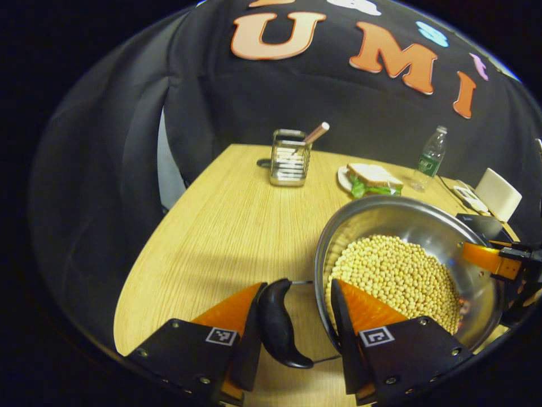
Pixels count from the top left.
Query: Camera distance of the point at (278, 183), in mm?
Result: By my estimate, the point at (278, 183) is 333 millimeters from the camera.
Query: Okay, how far behind the wooden table at (228, 226) does the point at (150, 174) sit, in mm?
Result: Behind the wooden table at (228, 226), at a greater camera distance, sits the point at (150, 174), by 284 millimeters.
Query: Let me know the depth of the point at (252, 161). Answer in mm.
Result: Looking through the camera, the point at (252, 161) is about 421 millimeters away.
Query: how far away is the point at (223, 86) from the camera in this shot
Answer in mm.
Result: From the lens, the point at (223, 86) is about 518 millimeters away.
Query: What's the z-distance of the point at (326, 207) from the camera, in mm?
Result: The z-distance from the camera to the point at (326, 207) is 298 millimeters.
